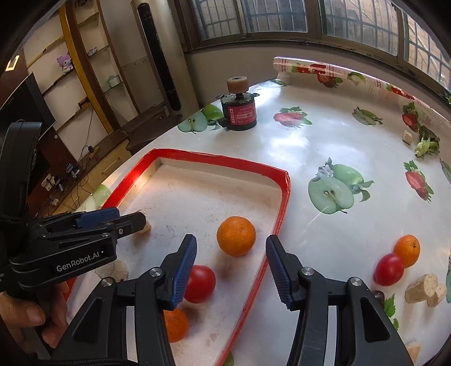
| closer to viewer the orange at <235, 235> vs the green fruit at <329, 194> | The orange |
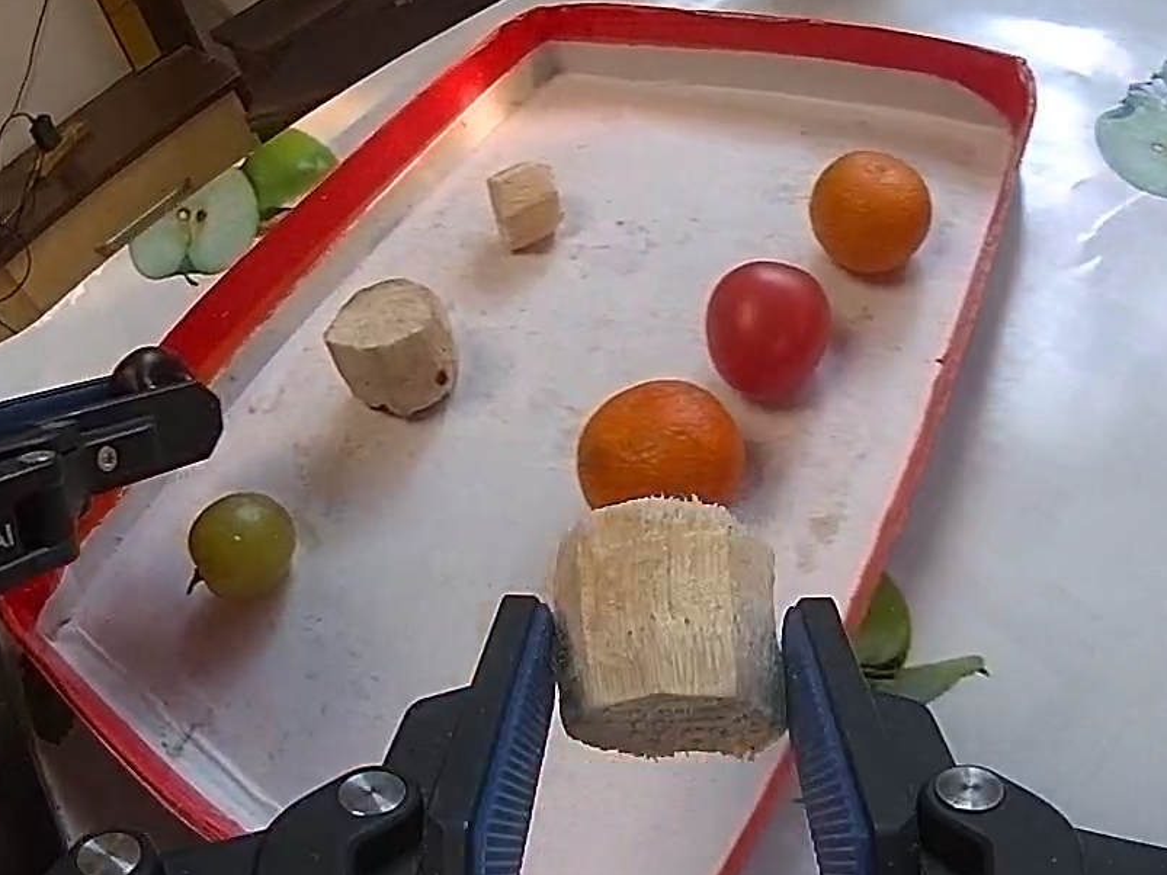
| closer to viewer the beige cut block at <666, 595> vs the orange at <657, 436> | The beige cut block |
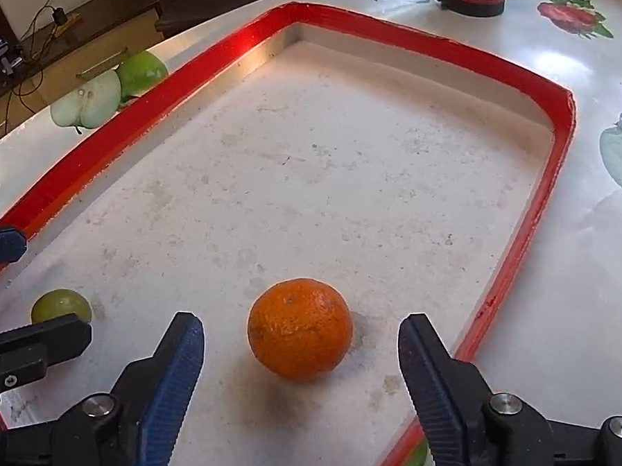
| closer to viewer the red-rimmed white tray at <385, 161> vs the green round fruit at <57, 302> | The green round fruit |
